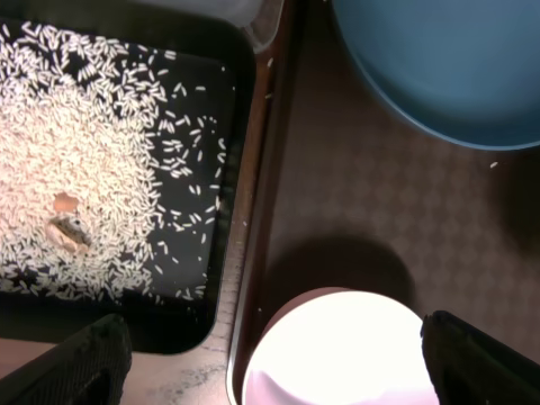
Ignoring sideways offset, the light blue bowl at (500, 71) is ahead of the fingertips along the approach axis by 20 centimeters.
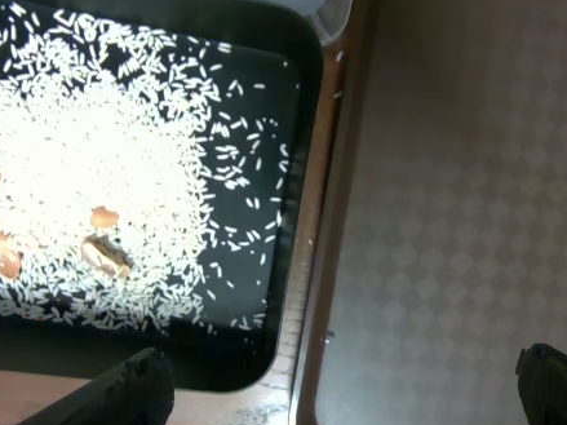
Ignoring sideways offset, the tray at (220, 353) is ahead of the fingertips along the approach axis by 11 centimeters.
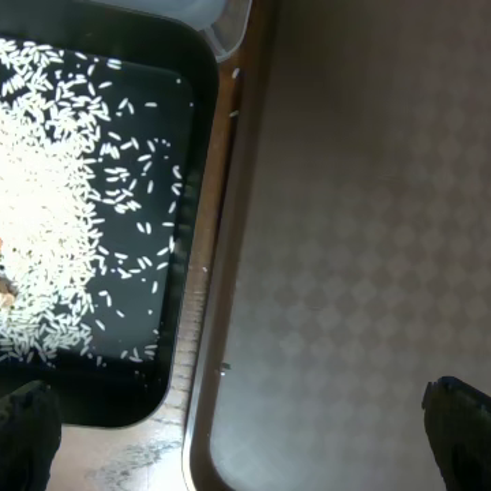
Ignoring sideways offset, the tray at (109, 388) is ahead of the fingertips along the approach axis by 11 centimeters.
